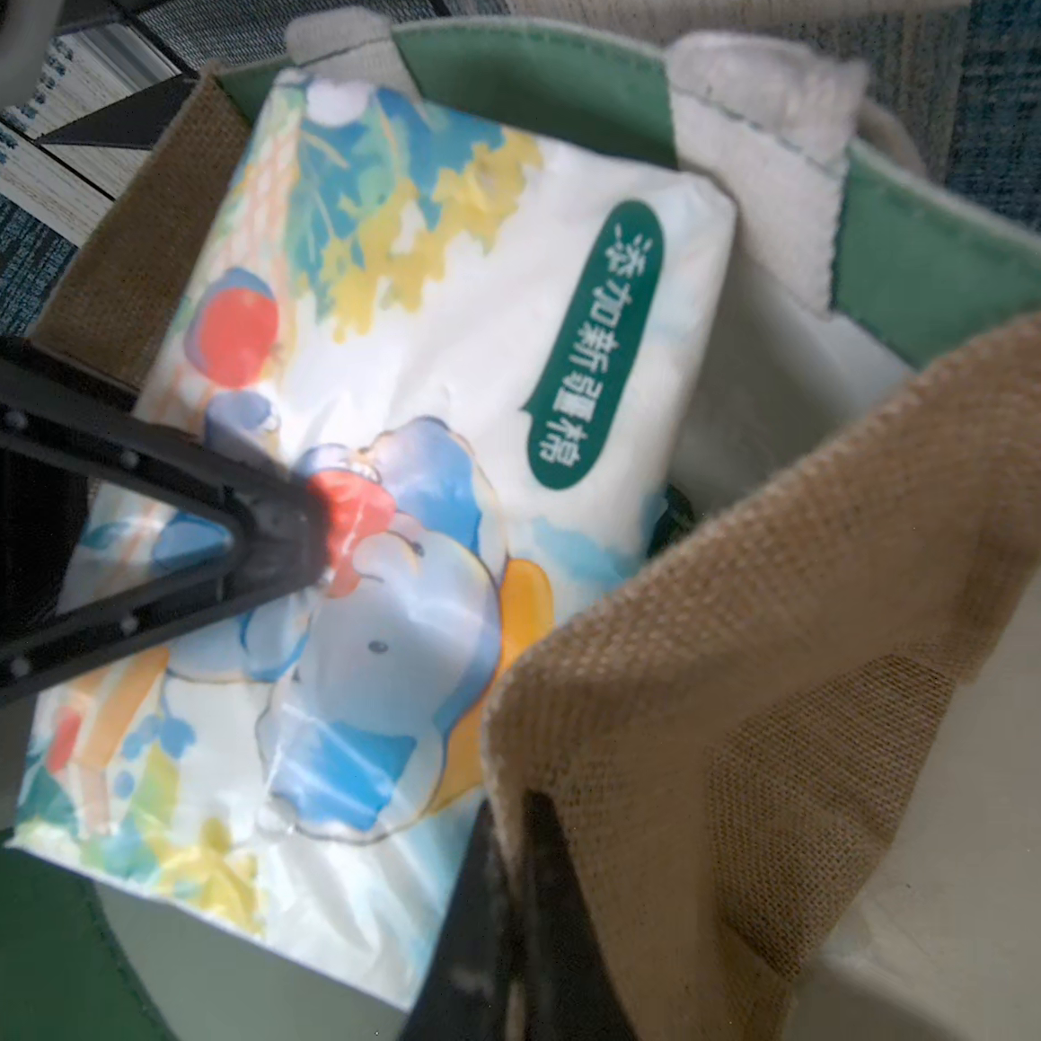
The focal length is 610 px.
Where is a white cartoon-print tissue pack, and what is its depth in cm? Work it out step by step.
Position in the image: (443, 320)
Endpoints: (207, 918), (534, 136)
Span in pixels = sqrt((534 - 207)^2 + (918 - 136)^2) = 848 px
Actual span: about 15.3 cm
Depth = focal length * actual span / span in pixels = 610 * 15.3 / 848 = 11.0 cm
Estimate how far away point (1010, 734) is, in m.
0.228
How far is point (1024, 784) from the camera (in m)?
0.221
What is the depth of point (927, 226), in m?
0.083
